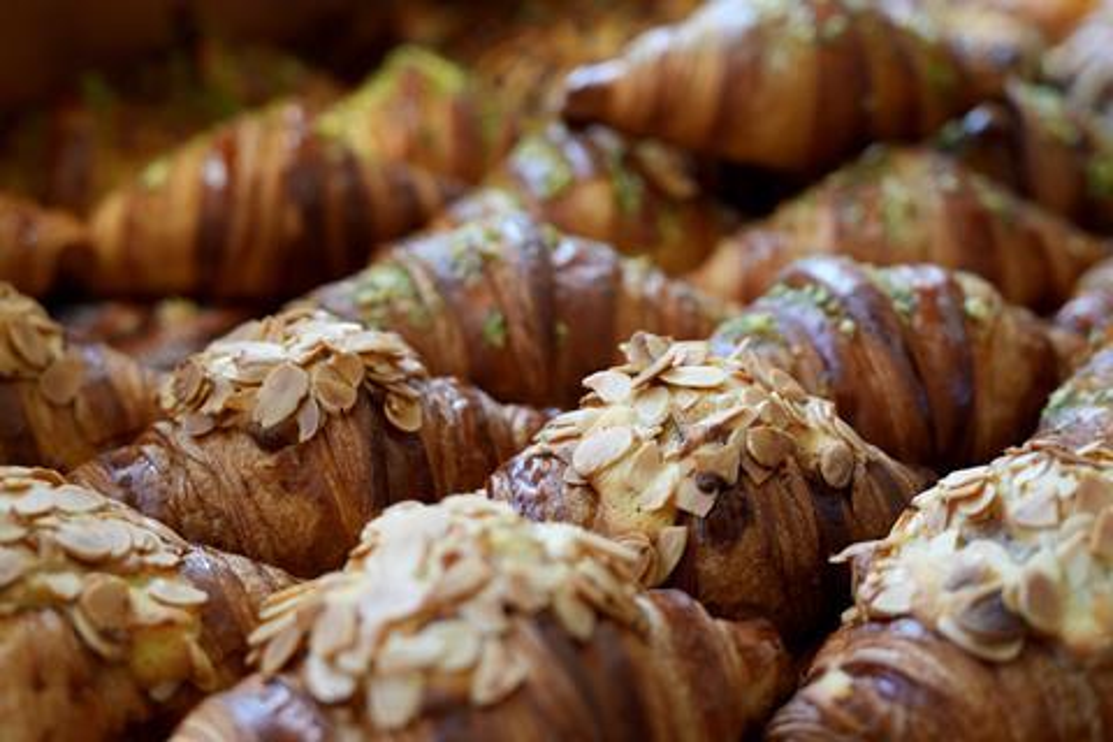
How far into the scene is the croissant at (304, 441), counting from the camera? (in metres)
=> 0.623 m, roughly.
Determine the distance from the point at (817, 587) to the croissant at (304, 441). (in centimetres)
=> About 15.6 cm apart.
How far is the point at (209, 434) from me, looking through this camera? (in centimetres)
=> Maybe 63.1 cm.
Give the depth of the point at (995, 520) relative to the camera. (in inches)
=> That's 22.3 in.
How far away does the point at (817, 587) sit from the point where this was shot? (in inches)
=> The depth is 23.9 in.
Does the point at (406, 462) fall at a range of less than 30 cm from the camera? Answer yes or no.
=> No
